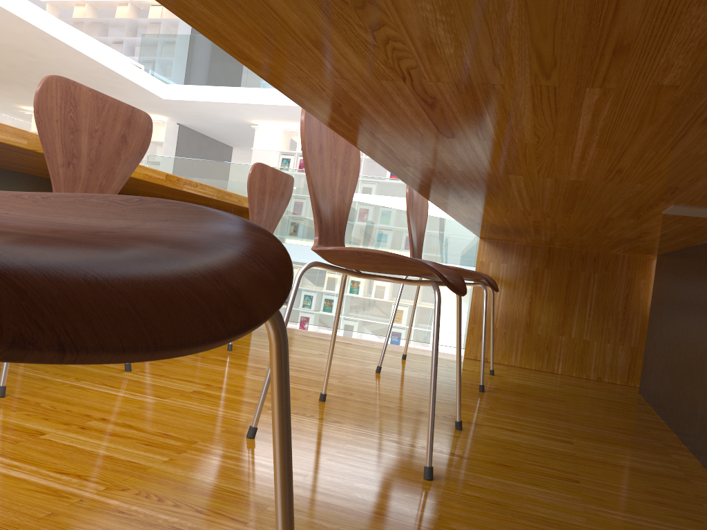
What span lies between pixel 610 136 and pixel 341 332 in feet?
28.0

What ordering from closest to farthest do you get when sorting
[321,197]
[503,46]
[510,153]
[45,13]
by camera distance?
[503,46] → [510,153] → [321,197] → [45,13]

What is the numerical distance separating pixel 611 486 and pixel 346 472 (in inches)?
21.4

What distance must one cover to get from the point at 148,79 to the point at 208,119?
56.7 inches

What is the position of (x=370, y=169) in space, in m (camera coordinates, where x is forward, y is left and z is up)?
(11.40, -0.32, 1.78)

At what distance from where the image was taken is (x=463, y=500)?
1.03m

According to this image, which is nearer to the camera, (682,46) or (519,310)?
(682,46)

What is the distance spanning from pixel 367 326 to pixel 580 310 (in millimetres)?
980

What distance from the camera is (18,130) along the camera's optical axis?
5.21ft

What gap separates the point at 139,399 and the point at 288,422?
1125 mm

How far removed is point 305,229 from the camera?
3065 mm

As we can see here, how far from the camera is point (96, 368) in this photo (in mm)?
1643

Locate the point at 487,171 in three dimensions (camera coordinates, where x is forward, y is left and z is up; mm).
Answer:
(1040, -228, 159)

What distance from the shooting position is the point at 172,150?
1042cm

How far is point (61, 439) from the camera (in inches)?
42.1

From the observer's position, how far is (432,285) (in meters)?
1.20

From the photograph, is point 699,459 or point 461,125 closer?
point 461,125

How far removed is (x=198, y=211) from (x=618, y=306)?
2.54 metres

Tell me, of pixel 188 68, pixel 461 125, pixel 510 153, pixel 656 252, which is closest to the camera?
pixel 461 125

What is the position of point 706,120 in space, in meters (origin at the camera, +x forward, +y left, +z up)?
(0.60, -0.34, 0.14)

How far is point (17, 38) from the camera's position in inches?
286

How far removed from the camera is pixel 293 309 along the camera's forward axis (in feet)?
10.1

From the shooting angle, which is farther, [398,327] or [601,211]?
[398,327]
